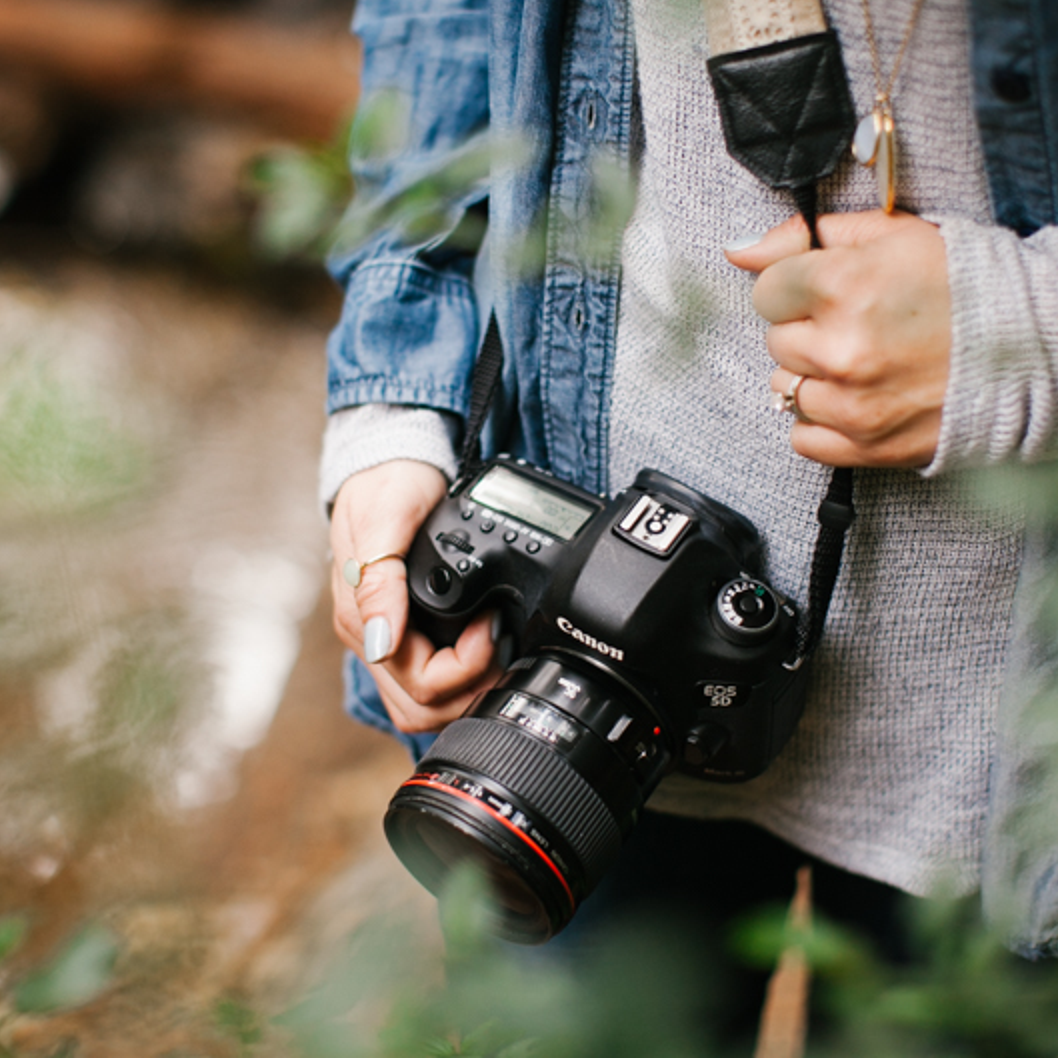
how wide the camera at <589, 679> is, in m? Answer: Around 0.155 m across.
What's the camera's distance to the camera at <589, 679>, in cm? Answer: I'd estimate 50.9 cm.
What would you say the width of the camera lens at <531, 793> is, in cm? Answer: My estimate is 8.2 cm.
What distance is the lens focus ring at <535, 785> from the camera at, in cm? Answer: Roughly 48.0 cm.
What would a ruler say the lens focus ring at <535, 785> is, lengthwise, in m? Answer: That's around 0.081 m.
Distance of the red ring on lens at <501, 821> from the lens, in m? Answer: Somewhere near 0.473 m.
